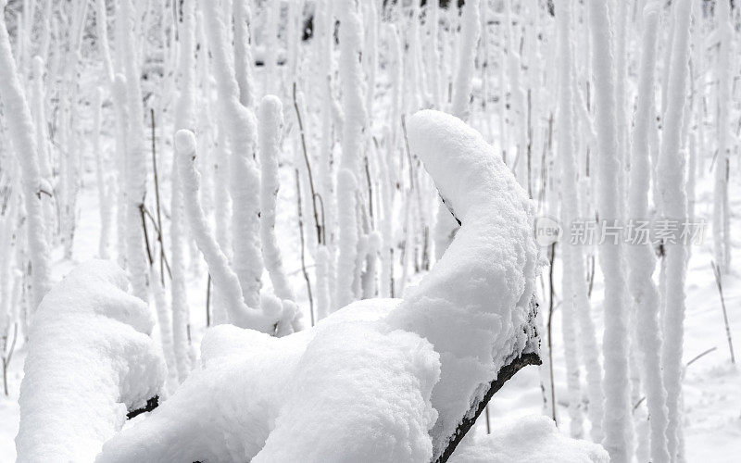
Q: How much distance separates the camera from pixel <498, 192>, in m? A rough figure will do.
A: 1.42 m
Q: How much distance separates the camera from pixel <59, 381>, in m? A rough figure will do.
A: 1.50 m
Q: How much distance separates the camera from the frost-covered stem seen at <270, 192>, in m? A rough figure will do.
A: 2.21 m
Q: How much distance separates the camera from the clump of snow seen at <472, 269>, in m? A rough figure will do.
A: 1.34 m
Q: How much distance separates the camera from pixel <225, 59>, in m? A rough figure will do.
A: 2.13 m
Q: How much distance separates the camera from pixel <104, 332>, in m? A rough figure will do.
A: 1.62 m
